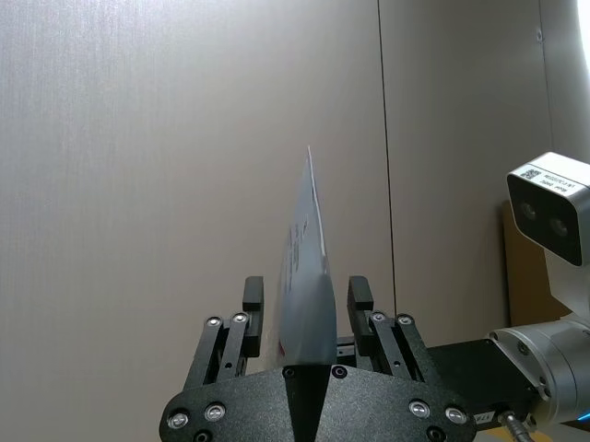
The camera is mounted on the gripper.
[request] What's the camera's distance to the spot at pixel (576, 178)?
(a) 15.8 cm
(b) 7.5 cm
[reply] a
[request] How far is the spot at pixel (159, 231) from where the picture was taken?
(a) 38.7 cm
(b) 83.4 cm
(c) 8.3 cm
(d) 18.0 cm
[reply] a
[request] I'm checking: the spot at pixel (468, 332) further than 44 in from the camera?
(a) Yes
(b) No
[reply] b
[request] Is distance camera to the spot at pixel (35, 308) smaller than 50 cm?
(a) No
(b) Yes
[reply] b
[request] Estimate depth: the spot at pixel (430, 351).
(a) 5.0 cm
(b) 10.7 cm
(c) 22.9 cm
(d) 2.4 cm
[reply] c
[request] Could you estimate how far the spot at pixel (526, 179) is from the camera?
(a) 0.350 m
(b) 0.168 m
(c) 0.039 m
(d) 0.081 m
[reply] b
